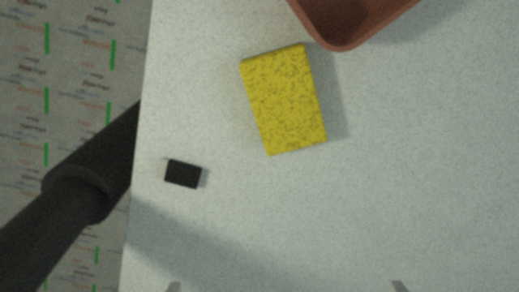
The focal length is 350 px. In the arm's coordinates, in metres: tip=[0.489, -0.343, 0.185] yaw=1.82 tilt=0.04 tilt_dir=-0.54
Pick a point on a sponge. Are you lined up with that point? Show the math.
Sponge: pixel (284, 99)
Going straight down, the gripper lands at: (275, 102)
Error right in the picture ≈ 0.010 m
Error up in the picture ≈ 0.004 m
Picture right, in the arm's axes = (cos(yaw), sin(yaw)) = (cos(1.82), sin(1.82)) = (-0.247, 0.969)
Picture up, in the arm's axes = (-sin(yaw), cos(yaw)) = (-0.969, -0.247)
Move = error right * picture right + error up * picture up = 0.010 * (-0.247, 0.969) + 0.004 * (-0.969, -0.247) = (-0.006, 0.009) m
New position = tip + move = (0.489, -0.343) + (-0.006, 0.009) = (0.483, -0.334) m
Distance to move = sqrt((-0.006)^2 + 0.009^2) = 0.011 m
Lined up (within 0.02 m)? 0.011 < 0.02, so yes
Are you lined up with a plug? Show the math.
Plug: pixel (178, 173)
Going straight down, the gripper lands at: (275, 102)
Error right in the picture ≈ -0.116 m
Error up in the picture ≈ -0.093 m
Picture right, in the arm's axes = (cos(yaw), sin(yaw)) = (cos(1.82), sin(1.82)) = (-0.247, 0.969)
Picture up, in the arm's axes = (-sin(yaw), cos(yaw)) = (-0.969, -0.247)
Move = error right * picture right + error up * picture up = -0.116 * (-0.247, 0.969) + (-0.093) * (-0.969, -0.247) = (0.119, -0.089) m
New position = tip + move = (0.489, -0.343) + (0.119, -0.089) = (0.608, -0.432) m
Distance to move = sqrt(0.119^2 + (-0.089)^2) = 0.149 m
Lined up (within 0.02 m)? 0.149 >= 0.02, so no
